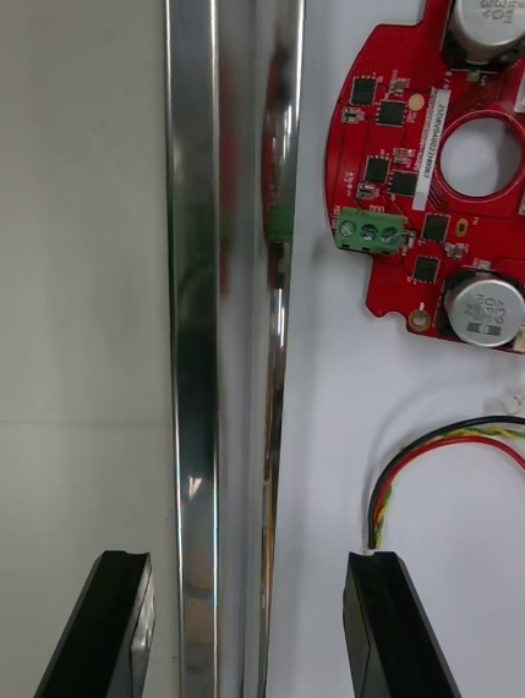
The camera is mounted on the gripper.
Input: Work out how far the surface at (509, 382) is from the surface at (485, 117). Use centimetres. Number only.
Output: 7.1
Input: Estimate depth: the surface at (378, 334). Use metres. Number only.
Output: 0.136
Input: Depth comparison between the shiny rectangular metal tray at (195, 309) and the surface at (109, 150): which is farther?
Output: surface at (109, 150)
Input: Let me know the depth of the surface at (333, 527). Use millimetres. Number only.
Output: 155
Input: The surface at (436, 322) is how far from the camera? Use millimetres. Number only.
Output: 127
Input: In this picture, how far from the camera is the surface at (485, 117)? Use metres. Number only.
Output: 0.112
